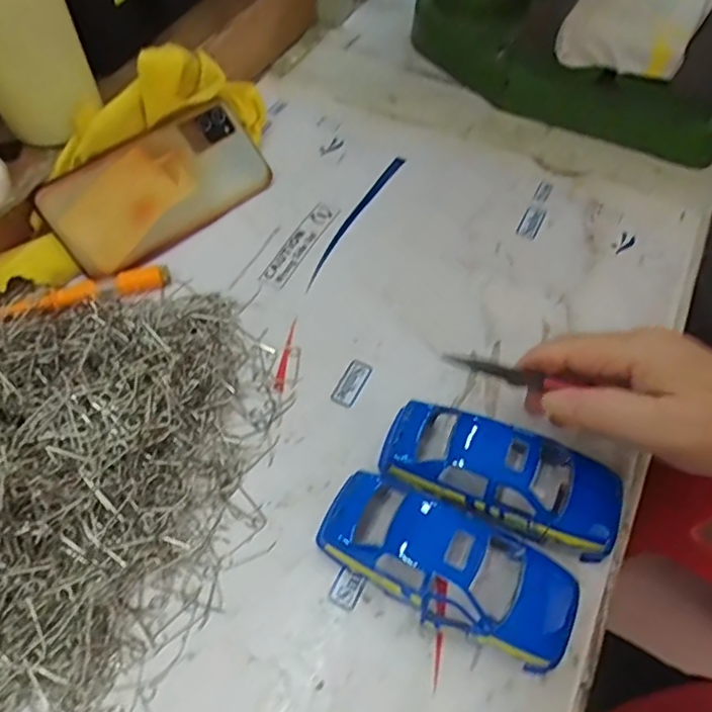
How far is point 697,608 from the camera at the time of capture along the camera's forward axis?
96.2cm

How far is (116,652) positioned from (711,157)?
22.49 inches

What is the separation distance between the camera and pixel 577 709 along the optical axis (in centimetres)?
28.0

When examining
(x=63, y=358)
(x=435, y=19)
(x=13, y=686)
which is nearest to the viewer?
(x=13, y=686)

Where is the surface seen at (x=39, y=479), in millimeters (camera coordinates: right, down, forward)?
(-158, 62, 298)

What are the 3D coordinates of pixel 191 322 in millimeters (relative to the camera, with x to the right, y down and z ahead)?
(-109, -22, 393)

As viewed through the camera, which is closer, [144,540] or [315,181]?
[144,540]

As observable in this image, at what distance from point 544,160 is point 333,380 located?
28.3 cm

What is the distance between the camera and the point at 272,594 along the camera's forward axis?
306mm

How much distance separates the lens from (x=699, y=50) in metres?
0.607

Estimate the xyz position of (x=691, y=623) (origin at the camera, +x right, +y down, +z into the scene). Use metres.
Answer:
(0.544, 0.434, 0.964)

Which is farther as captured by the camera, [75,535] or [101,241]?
[101,241]

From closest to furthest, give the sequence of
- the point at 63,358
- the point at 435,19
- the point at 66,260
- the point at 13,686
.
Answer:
the point at 13,686 < the point at 63,358 < the point at 66,260 < the point at 435,19

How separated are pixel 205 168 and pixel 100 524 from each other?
0.271m

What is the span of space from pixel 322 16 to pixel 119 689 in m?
0.626

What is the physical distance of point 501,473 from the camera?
30.3 cm

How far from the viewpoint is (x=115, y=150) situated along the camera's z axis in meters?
0.422

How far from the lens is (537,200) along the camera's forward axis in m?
0.476

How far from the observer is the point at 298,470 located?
0.344 metres

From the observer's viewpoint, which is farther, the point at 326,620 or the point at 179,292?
the point at 179,292

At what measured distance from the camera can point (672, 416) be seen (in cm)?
26.2

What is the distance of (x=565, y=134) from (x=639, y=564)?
2.529ft

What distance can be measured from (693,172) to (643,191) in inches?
2.31
